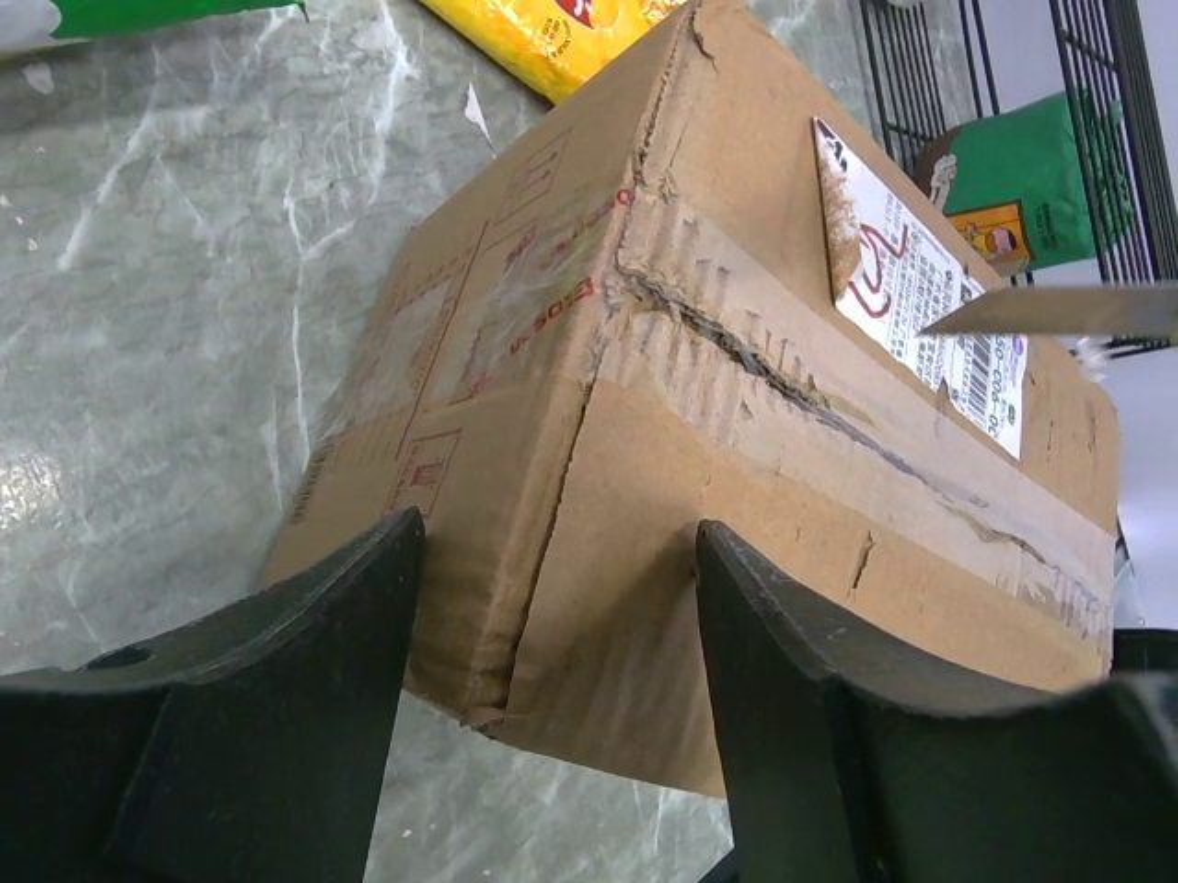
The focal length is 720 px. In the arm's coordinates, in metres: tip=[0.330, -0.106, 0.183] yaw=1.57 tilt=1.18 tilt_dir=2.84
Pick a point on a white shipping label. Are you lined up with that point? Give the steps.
White shipping label: at (906, 284)
Spot straight below the gripper: (558, 531)
Offset right in the picture ≈ 0.109 m
Offset up in the picture ≈ 0.077 m
Picture right, in the arm's axes = (cos(yaw), sin(yaw)) = (cos(1.57), sin(1.57)) = (0.001, 1.000)
Picture up, in the arm's axes = (-sin(yaw), cos(yaw)) = (-1.000, 0.001)
Move = offset right * picture right + offset up * picture up = 0.109 * (0.001, 1.000) + 0.077 * (-1.000, 0.001) = (-0.077, 0.109) m
Goal = tip + move = (0.330, -0.106) + (-0.077, 0.109) = (0.253, 0.003) m
Length of the move = sqrt((-0.077)^2 + 0.109^2) = 0.133 m
Lined up (within 0.02 m)? 0.133 >= 0.02, so no
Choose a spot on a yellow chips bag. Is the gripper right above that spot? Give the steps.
Yellow chips bag: at (554, 45)
Spot straight below the gripper: (558, 531)
Offset right in the picture ≈ 0.081 m
Offset up in the picture ≈ 0.251 m
Picture right, in the arm's axes = (cos(yaw), sin(yaw)) = (cos(1.57), sin(1.57)) = (0.001, 1.000)
Picture up, in the arm's axes = (-sin(yaw), cos(yaw)) = (-1.000, 0.001)
Move = offset right * picture right + offset up * picture up = 0.081 * (0.001, 1.000) + 0.251 * (-1.000, 0.001) = (-0.251, 0.081) m
Goal = tip + move = (0.330, -0.106) + (-0.251, 0.081) = (0.079, -0.025) m
Length of the move = sqrt((-0.251)^2 + 0.081^2) = 0.264 m
Lined up (within 0.02 m)? 0.264 >= 0.02, so no
